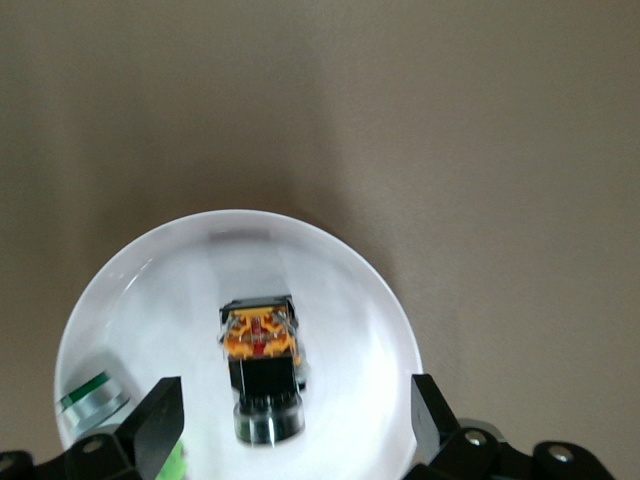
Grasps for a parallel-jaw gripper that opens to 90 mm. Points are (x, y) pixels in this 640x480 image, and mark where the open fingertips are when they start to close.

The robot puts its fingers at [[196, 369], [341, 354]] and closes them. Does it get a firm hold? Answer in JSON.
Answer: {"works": true}

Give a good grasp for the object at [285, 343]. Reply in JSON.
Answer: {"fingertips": [[215, 367], [322, 353]]}

